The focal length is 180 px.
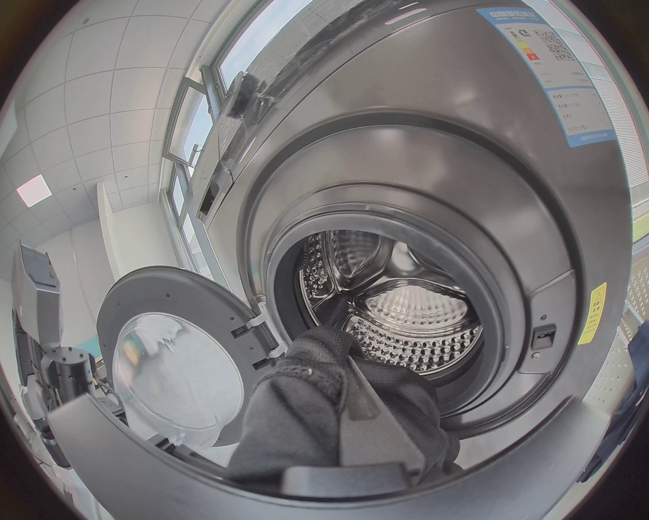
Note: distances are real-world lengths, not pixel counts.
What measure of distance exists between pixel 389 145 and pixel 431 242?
0.074 metres

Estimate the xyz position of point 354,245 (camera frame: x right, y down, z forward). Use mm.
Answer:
(84, -41, 500)

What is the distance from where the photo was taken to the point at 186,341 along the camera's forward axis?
9.40 inches

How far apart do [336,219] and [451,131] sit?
10.8 centimetres

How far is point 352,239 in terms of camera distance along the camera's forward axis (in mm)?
500

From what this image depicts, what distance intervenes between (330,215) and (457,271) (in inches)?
4.33

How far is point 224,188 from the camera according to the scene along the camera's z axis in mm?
233

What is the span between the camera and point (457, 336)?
0.356 meters

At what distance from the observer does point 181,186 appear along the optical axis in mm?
2085

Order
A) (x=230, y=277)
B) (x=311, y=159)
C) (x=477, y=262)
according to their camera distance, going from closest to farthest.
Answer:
(x=477, y=262) → (x=311, y=159) → (x=230, y=277)

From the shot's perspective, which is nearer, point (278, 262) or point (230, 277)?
point (278, 262)

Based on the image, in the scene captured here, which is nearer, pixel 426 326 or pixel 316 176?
pixel 316 176

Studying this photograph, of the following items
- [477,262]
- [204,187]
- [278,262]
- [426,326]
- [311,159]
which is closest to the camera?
[477,262]

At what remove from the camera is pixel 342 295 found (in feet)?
1.837

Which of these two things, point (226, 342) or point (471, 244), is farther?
point (226, 342)

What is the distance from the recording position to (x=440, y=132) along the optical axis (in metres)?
0.081

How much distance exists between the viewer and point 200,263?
2918mm

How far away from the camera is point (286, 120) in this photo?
13.3 centimetres

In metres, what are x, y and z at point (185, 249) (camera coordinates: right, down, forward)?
(-2.837, -0.198, 2.990)

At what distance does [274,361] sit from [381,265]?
1.120 ft

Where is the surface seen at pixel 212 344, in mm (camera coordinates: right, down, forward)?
(-206, 156, 266)

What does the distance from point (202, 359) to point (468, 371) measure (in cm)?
40.9

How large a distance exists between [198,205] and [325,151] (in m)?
0.309
